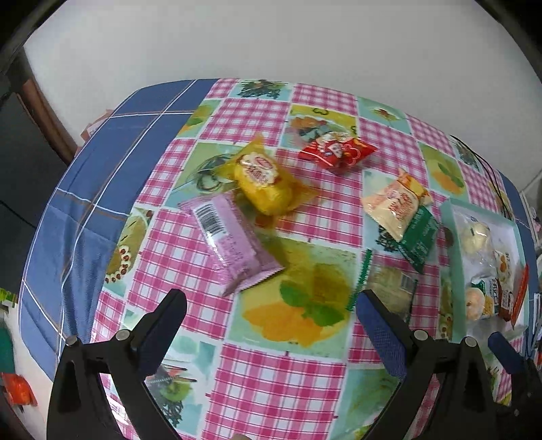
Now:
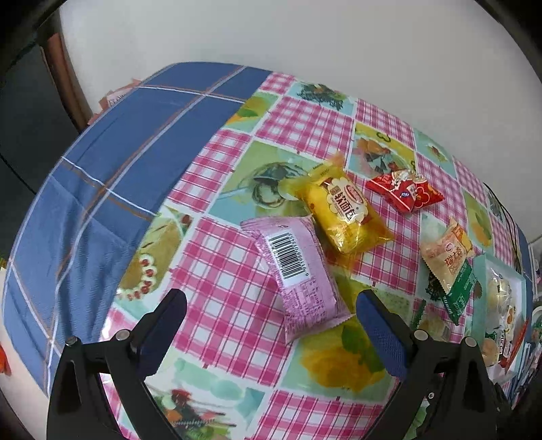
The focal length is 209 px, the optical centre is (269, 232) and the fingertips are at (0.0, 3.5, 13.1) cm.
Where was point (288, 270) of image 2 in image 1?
[209, 231]
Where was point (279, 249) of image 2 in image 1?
[202, 217]
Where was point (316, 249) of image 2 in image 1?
[233, 212]
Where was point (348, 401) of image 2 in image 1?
[299, 357]
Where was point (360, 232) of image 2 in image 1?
[274, 192]
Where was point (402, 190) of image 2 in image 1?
[326, 150]
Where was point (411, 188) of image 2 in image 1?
[333, 146]
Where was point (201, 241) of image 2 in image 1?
[160, 227]
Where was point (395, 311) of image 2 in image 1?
[338, 265]
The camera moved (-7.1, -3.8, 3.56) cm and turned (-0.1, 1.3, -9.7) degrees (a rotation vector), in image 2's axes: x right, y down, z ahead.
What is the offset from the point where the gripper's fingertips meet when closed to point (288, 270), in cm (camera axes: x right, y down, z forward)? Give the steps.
Match in image 1: (209, 231)
Lens distortion: small
Without the rotation = (209, 231) rotated by (0.1, -1.3, 9.7) degrees = (205, 220)
Disparity in x = 205 - 288 = -83 px
Pixels from centre = 205 - 269 = -64 px
Depth = (focal length · move right - pixels from centre · move ahead) / disparity = (209 · (-7.1) - (-64) · 3.56) / (-83) = (-1483.9 - (-227.84)) / (-83) = -1256.06 / (-83) = 15.1 cm
Right of the camera = (x - centre x) · depth / focal length = (288 - 269) · 15.1 / 209 = 1.4 cm
Down from the camera = (y - centre y) · depth / focal length = (270 - 232) · 15.1 / 209 = 2.7 cm
From the fingertips = (right, down, depth) - fingertips = (1.4, 2.7, 15.1) - (0.0, 3.5, 13.1) = (1.4, -0.8, 2.0) cm
Between the fingers? no
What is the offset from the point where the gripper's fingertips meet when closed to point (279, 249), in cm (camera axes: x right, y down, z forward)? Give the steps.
Match in image 1: (202, 217)
Lens distortion: small
Without the rotation = (202, 217) rotated by (0.1, -1.3, 9.7) degrees = (200, 205)
Disparity in x = 200 - 279 = -79 px
Pixels from centre = 200 - 269 = -69 px
Depth = (focal length · move right - pixels from centre · move ahead) / disparity = (209 · (-7.1) - (-69) · 3.56) / (-79) = (-1483.9 - (-245.64)) / (-79) = -1238.26 / (-79) = 15.7 cm
Right of the camera = (x - centre x) · depth / focal length = (279 - 269) · 15.7 / 209 = 0.8 cm
Down from the camera = (y - centre y) · depth / focal length = (249 - 232) · 15.7 / 209 = 1.3 cm
From the fingertips = (right, down, depth) - fingertips = (0.8, 1.3, 15.7) - (0.0, 3.5, 13.1) = (0.8, -2.2, 2.6) cm
Between the fingers? no
